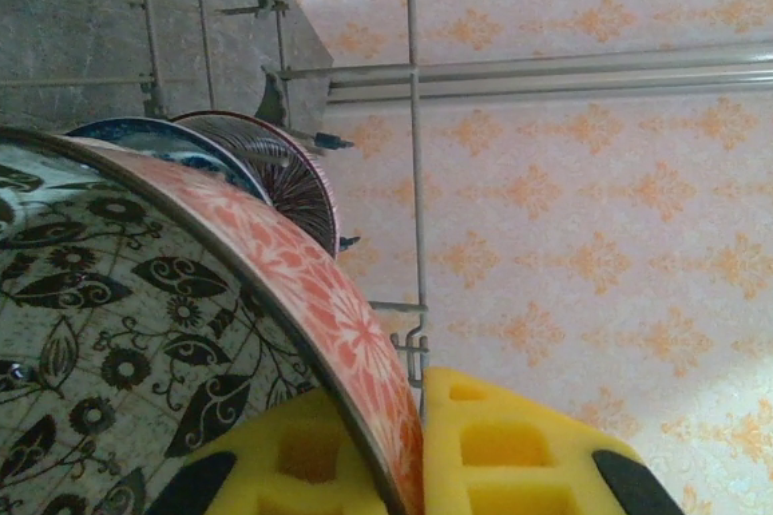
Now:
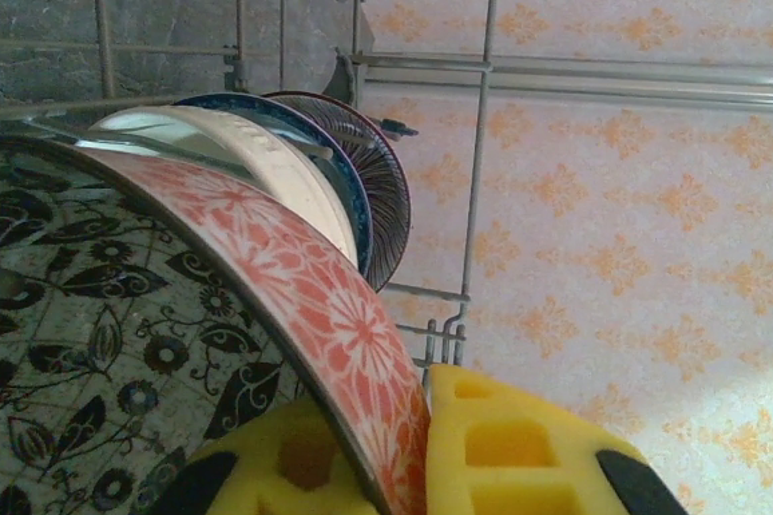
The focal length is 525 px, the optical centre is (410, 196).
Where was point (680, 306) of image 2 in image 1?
[666, 299]
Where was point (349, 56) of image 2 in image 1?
[277, 73]
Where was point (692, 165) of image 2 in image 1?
[664, 152]
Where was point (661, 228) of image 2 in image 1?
[639, 220]
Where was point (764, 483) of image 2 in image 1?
[772, 478]
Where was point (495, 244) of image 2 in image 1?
[472, 253]
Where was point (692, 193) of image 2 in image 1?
[667, 181]
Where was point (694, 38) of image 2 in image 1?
[650, 24]
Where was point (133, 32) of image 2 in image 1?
[39, 71]
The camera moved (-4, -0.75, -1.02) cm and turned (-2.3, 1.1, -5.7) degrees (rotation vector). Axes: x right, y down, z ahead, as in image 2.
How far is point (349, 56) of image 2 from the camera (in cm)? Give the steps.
Match in image 1: (277, 73)
Lens distortion: small
With the camera's turn undone = (277, 73) rotated by (2.3, -1.1, 5.7) degrees = (279, 37)
Disparity in x = 279 - 349 = -70 px
Pixels from centre = 279 - 410 = -131 px
Depth = (focal length * move right - pixels from centre * move ahead) / disparity = (525 * (-4) - (-131) * (-1.02)) / (-70) = (-2100 - 133.62) / (-70) = -2233.62 / (-70) = 31.9 cm
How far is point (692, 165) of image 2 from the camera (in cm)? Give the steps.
Match in image 1: (664, 152)
Lens distortion: small
With the camera's turn undone = (664, 152) rotated by (2.3, -1.1, 5.7) degrees = (657, 156)
Disparity in x = 657 - 692 = -35 px
Pixels from centre = 657 - 410 = 247 px
Depth = (focal length * move right - pixels from centre * move ahead) / disparity = (525 * (-4) - 247 * (-1.02)) / (-35) = (-2100 - (-251.94)) / (-35) = -1848.06 / (-35) = 52.8 cm
